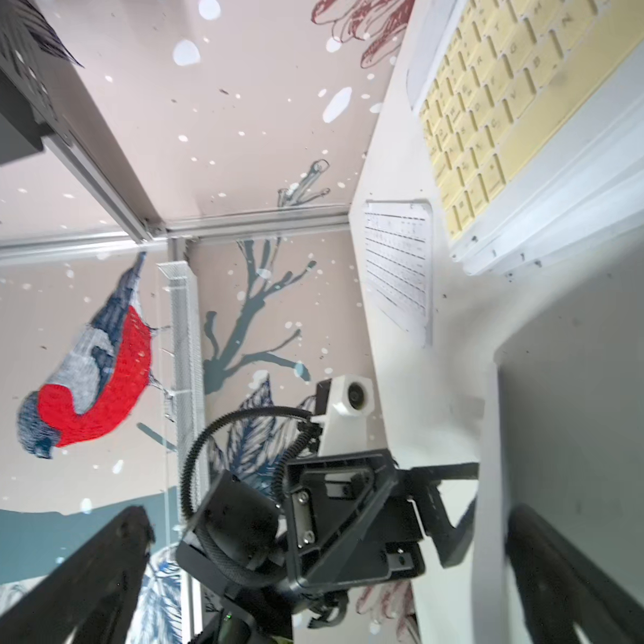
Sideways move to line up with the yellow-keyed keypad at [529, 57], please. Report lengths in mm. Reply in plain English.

It's 91 millimetres to the right.

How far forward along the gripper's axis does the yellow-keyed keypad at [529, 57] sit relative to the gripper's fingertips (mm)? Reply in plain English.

134 millimetres forward.

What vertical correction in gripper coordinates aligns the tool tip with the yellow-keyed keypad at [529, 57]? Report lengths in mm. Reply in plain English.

Shift 113 millimetres up.

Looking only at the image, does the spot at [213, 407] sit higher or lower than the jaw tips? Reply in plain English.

In the image, the spot at [213, 407] appears higher than the jaw tips.

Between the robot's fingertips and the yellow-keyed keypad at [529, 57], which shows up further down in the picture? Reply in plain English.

In the picture, the robot's fingertips appear further down.

